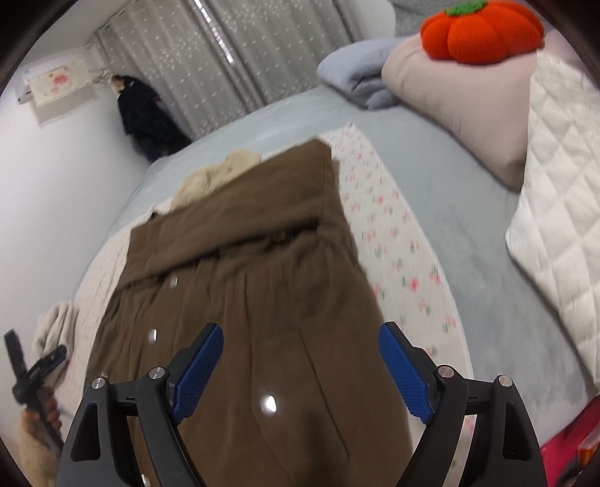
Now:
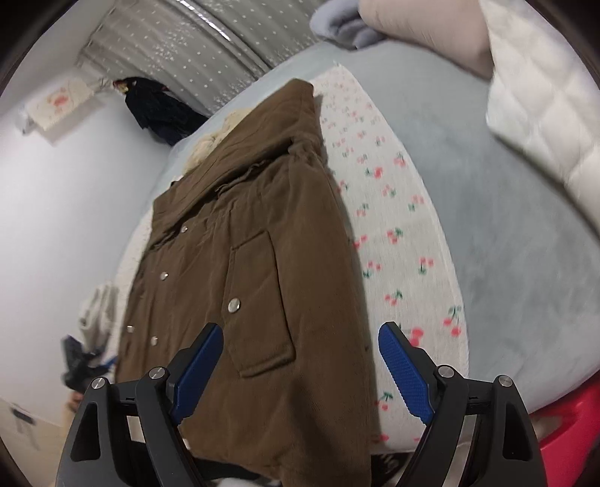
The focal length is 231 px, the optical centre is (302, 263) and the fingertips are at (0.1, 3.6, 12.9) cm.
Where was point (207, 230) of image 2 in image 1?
[213, 301]
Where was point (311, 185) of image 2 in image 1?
[350, 290]
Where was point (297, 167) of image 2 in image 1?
[334, 261]
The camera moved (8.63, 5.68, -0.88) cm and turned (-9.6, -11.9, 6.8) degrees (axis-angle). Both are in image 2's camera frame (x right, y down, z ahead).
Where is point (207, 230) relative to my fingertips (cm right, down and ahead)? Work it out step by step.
Match in image 1: (213, 301)
Lens distortion: small
Corrected for the turn = (213, 301) rotated by (9.6, 11.9, -6.8) degrees = (268, 268)
Parallax in x = 268 - 207 = 61 px
Pixels from centre = 268 - 302 = -34 px
Depth = (focal length * move right - pixels from centre * move ahead) / parallax = (231 * 8.63 - (-34) * (-0.88)) / 61 = (1993.53 - 29.92) / 61 = 1963.61 / 61 = 32.2 cm
Right of the camera: about -14.1 cm
Down from the camera: about -4.8 cm
Offset = (right, down, depth) - fingertips = (-14.1, -4.8, 32.2) - (0.1, 3.6, 12.9) = (-14.2, -8.4, 19.3) cm
If I closed now, would that point be between the fingertips? no
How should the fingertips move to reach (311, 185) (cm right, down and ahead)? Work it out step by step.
Match in image 1: (350, 290)
Lens distortion: small
Corrected for the turn = (350, 290) rotated by (9.6, 11.9, -6.8) degrees = (404, 242)
Parallax in x = 404 - 311 = 93 px
Pixels from centre = 404 - 302 = 102 px
Depth = (focal length * move right - pixels from centre * move ahead) / parallax = (231 * 8.63 - 102 * (-0.88)) / 93 = (1993.53 - (-89.76)) / 93 = 2083.29 / 93 = 22.4 cm
Right of the camera: about 0.8 cm
Down from the camera: about -7.8 cm
Offset = (right, down, depth) - fingertips = (0.8, -7.8, 22.4) - (0.1, 3.6, 12.9) = (0.7, -11.4, 9.5) cm
If I closed now, would that point be between the fingertips? no
